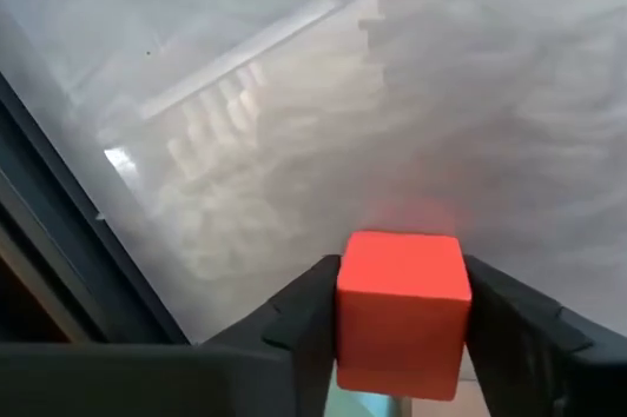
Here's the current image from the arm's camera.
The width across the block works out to 0.028 m.
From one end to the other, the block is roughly 0.040 m.
